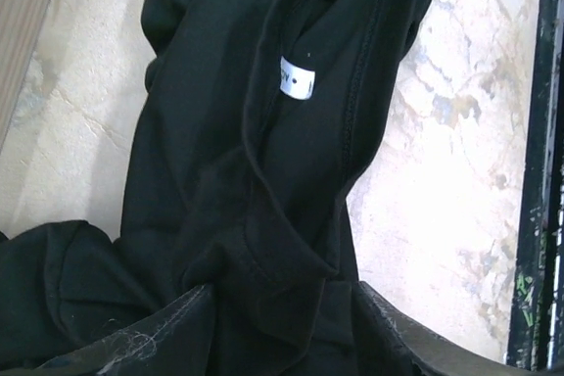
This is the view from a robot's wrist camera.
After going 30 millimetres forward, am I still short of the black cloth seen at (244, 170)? Yes.
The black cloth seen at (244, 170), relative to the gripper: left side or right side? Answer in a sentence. From the hand's current position, the black cloth seen at (244, 170) is to the left.
